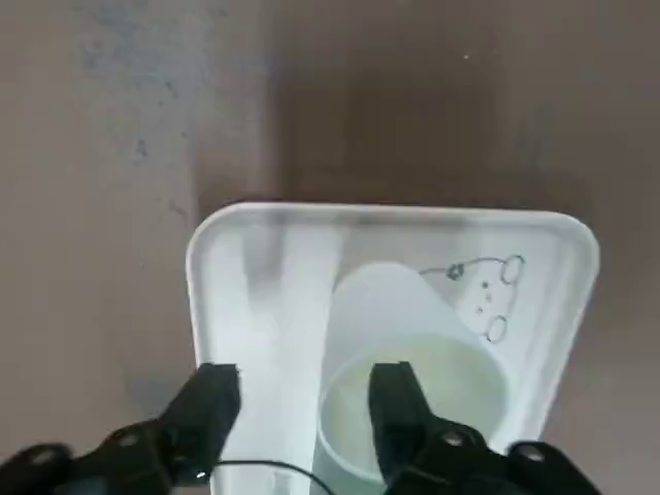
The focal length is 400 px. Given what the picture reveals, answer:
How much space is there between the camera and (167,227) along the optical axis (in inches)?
8.01

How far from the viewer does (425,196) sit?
0.677 feet

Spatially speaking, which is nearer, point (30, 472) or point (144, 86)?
point (30, 472)

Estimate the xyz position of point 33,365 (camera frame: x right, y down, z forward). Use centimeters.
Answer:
(-17.6, 6.7, 23.2)

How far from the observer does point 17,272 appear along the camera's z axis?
0.21 meters

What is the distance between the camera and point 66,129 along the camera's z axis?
181mm

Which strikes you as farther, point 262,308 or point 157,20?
point 262,308

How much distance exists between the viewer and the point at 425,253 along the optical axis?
0.22 m

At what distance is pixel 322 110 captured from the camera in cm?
18.6

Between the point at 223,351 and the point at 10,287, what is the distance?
0.12 m

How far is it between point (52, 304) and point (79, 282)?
23 mm

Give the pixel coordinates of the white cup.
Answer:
(433, 341)

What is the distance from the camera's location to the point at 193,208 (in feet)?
0.66

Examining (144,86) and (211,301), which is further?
(211,301)

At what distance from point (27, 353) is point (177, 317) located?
9.1 centimetres

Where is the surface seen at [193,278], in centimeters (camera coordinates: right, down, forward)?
(-7.3, 1.4, 20.8)

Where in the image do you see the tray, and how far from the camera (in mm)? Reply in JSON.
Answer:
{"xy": [259, 268], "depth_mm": 214}

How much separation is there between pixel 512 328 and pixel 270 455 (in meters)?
0.18

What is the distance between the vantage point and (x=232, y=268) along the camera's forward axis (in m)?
0.21
